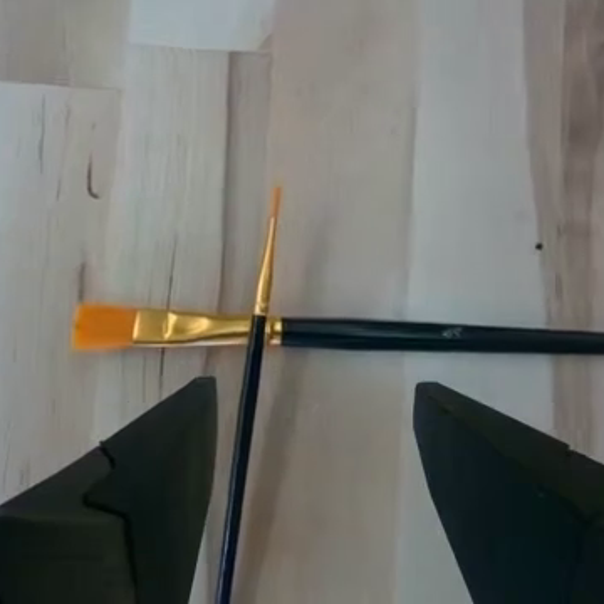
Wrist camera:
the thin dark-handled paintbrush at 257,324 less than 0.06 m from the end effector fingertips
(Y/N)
Y.

